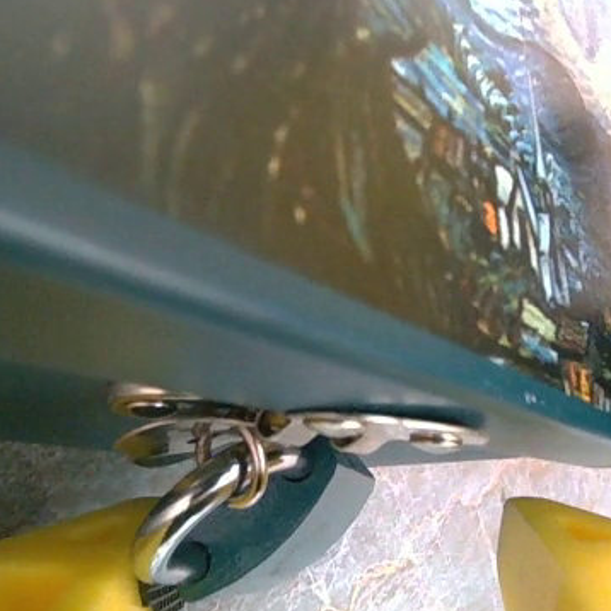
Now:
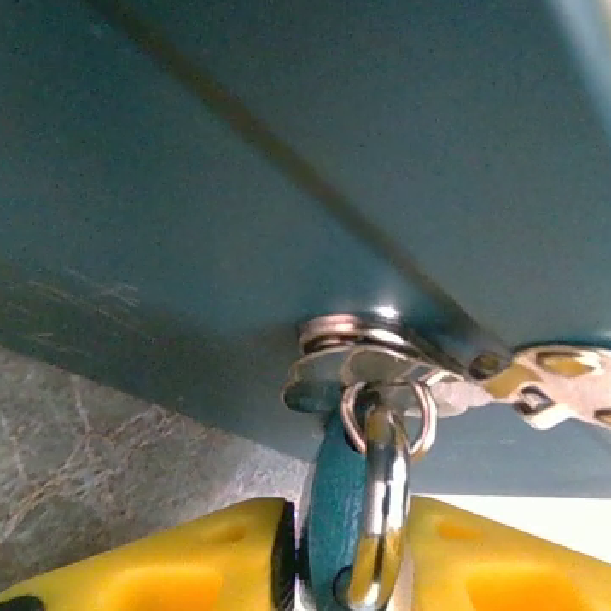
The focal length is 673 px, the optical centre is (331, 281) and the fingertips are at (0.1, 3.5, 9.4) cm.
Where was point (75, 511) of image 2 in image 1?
[4, 455]
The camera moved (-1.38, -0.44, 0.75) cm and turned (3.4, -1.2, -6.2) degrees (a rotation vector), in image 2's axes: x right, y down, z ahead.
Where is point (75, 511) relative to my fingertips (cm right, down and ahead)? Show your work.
Match in image 1: (4, 455)
Lens distortion: small
Corrected for the turn = (4, 455) rotated by (-3.4, 1.2, 6.2) degrees = (-3, 460)
Parallax in x = -3 - 75 = -78 px
Pixels from centre = -3 - 331 = -334 px
Depth = (focal length * move right - pixels from centre * move ahead) / parallax = (673 * (-1.38) - (-334) * 0.75) / (-78) = (-928.74 - (-250.5)) / (-78) = -678.24 / (-78) = 8.7 cm
Right of the camera = (x - centre x) * depth / focal length = (75 - 331) * 8.7 / 673 = -3.3 cm
Down from the camera = (y - centre y) * depth / focal length = (511 - 281) * 8.7 / 673 = 3.0 cm
From the fingertips = (right, down, depth) - fingertips = (-3.3, 3.0, 8.7) - (0.1, 3.5, 9.4) = (-3.4, -0.5, -0.7) cm
Would the fingertips close on that exact spot? maybe
